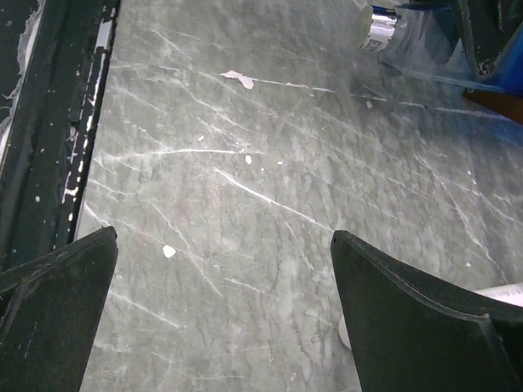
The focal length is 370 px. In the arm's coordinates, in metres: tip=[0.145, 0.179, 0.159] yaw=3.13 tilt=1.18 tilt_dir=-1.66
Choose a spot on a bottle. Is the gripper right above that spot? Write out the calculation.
Bottle: pixel (408, 32)
Spot straight below the gripper: (196, 274)
Error right in the image ≈ 0.163 m
Error up in the image ≈ 0.190 m
Image right, in the arm's axes = (cos(yaw), sin(yaw)) = (cos(3.13), sin(3.13)) = (-1.000, 0.012)
Image up, in the arm's axes = (-sin(yaw), cos(yaw)) = (-0.012, -1.000)
Move = error right × image right + error up × image up = 0.163 × (-1.000, 0.012) + 0.190 × (-0.012, -1.000) = (-0.165, -0.188) m
Goal = tip + move = (0.145, 0.179) + (-0.165, -0.188) = (-0.020, -0.009) m
Distance to move = √((-0.165)² + (-0.188)²) = 0.250 m
Lined up (within 0.02 m)? 0.250 ≥ 0.02, so no
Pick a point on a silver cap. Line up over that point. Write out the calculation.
Silver cap: pixel (378, 18)
Spot straight below the gripper: (196, 274)
Error right in the image ≈ 0.135 m
Error up in the image ≈ 0.197 m
Image right, in the arm's axes = (cos(yaw), sin(yaw)) = (cos(3.13), sin(3.13)) = (-1.000, 0.012)
Image up, in the arm's axes = (-sin(yaw), cos(yaw)) = (-0.012, -1.000)
Move = error right × image right + error up × image up = 0.135 × (-1.000, 0.012) + 0.197 × (-0.012, -1.000) = (-0.137, -0.195) m
Goal = tip + move = (0.145, 0.179) + (-0.137, -0.195) = (0.008, -0.016) m
Distance to move = √((-0.137)² + (-0.195)²) = 0.238 m
Lined up before the move (within 0.02 m)? 0.238 ≥ 0.02, so no
